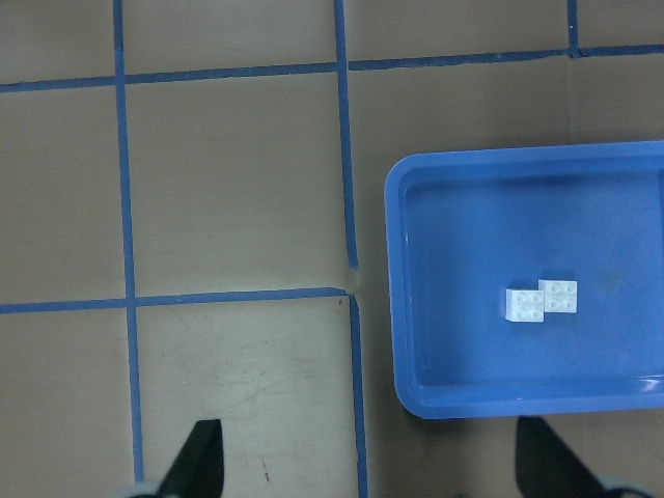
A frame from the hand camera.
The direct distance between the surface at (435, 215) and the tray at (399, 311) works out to 0.11 metres.
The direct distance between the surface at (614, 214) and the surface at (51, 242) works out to 0.61 metres.
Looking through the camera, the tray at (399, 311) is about 0.48 metres away.
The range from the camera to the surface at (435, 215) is 0.51 metres.
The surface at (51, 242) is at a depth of 0.53 metres.
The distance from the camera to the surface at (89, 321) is 0.52 metres.
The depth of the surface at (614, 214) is 0.51 metres.
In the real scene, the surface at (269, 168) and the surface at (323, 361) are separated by 0.22 metres, point to point.
